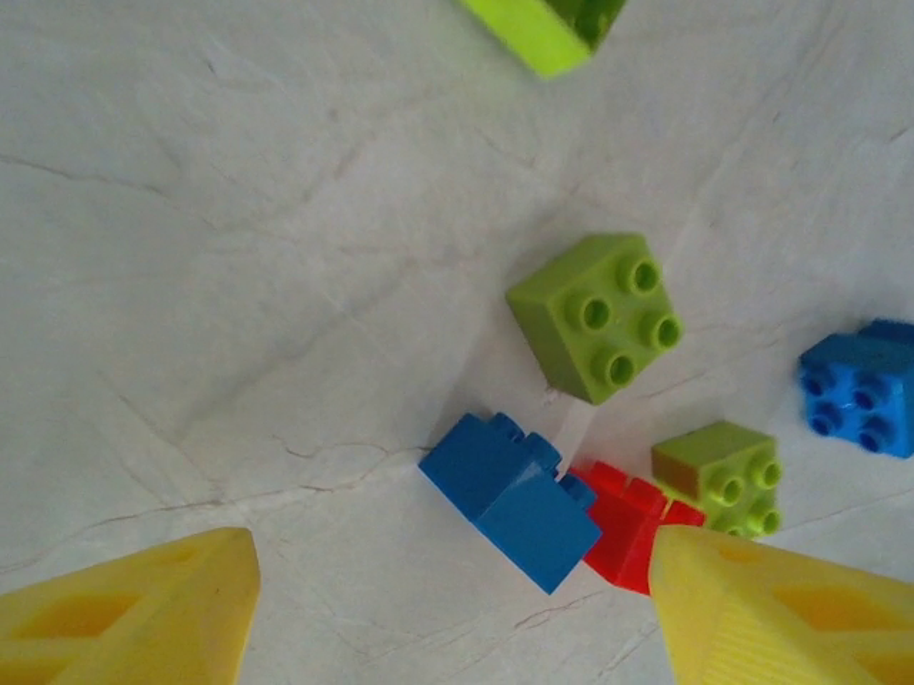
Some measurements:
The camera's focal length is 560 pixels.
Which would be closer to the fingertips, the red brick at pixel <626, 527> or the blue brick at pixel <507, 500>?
The blue brick
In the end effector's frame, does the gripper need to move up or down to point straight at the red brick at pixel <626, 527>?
Down
